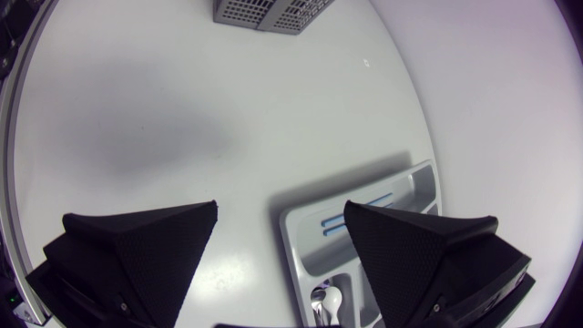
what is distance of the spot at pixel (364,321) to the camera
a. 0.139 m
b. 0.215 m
b
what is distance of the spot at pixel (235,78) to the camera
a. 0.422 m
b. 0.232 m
b
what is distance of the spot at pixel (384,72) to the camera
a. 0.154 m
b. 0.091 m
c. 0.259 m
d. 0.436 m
d
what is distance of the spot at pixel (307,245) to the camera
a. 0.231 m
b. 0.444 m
a
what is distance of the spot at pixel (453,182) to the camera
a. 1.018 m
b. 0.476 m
b
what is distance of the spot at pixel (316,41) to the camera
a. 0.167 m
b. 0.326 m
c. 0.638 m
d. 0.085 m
b
